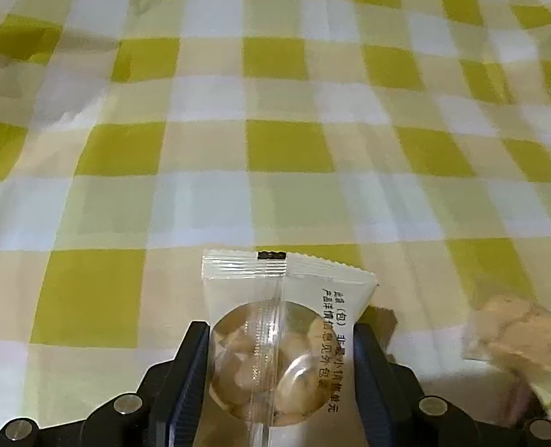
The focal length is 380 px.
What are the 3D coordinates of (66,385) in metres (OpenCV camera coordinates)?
(-0.093, 0.071, 0.140)

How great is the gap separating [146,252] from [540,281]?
236 millimetres

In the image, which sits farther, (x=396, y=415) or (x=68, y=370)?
(x=68, y=370)

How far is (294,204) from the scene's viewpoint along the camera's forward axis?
0.22 m

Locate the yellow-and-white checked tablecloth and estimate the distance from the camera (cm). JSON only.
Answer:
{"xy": [223, 103], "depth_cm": 27.4}

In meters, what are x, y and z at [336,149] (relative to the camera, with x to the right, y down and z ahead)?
(0.041, -0.050, 0.254)

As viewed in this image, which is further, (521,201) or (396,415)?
(521,201)

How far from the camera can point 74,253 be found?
18.4 centimetres

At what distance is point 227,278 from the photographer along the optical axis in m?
0.12

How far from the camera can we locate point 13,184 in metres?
0.21

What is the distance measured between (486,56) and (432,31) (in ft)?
0.22

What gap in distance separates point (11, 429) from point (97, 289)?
0.383ft

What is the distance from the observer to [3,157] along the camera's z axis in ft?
0.72

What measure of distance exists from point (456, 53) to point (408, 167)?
0.20 meters

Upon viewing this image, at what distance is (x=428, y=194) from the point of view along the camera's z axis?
0.774 ft

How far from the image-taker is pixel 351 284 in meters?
0.12

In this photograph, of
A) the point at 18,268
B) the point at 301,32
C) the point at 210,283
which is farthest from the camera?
the point at 301,32

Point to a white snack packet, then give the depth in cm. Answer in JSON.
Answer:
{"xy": [286, 364], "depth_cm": 10.3}

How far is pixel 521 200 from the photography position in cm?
24.5
